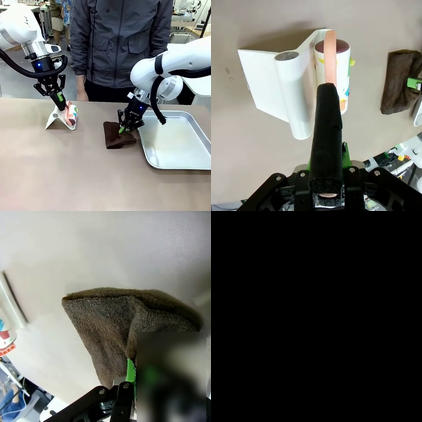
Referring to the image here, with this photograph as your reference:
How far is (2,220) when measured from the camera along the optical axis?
160 mm

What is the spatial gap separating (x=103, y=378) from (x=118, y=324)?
0.304 feet

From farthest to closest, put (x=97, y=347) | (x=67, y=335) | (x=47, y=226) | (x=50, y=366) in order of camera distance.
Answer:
(x=50, y=366)
(x=67, y=335)
(x=97, y=347)
(x=47, y=226)

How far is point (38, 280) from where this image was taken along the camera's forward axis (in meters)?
0.18

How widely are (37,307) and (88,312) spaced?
0.11 meters

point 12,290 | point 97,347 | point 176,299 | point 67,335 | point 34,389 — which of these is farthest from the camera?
point 34,389

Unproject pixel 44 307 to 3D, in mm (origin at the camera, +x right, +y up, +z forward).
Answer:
(-83, 13, 208)

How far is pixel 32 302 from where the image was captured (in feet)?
0.72

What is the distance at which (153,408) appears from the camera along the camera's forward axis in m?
0.07

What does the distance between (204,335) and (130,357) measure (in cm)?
6.5

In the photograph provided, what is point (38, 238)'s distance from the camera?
146 mm

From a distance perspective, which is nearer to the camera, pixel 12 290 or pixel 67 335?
pixel 67 335

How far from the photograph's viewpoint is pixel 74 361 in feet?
0.81

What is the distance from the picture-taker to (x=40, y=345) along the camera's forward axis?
0.946 feet

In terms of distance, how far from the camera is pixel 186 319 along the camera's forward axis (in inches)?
4.42

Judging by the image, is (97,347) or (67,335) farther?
(67,335)

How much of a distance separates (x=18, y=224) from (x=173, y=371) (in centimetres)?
21.2

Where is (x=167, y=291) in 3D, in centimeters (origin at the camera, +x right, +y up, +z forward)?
(4.5, 1.8, 11.0)

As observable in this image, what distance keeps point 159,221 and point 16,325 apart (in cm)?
25.5

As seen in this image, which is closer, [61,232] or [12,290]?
[61,232]

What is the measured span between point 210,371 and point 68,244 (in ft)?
0.58

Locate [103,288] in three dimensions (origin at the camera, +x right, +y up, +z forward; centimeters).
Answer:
(-0.2, 2.5, 13.9)

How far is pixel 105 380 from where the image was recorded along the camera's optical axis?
0.20m
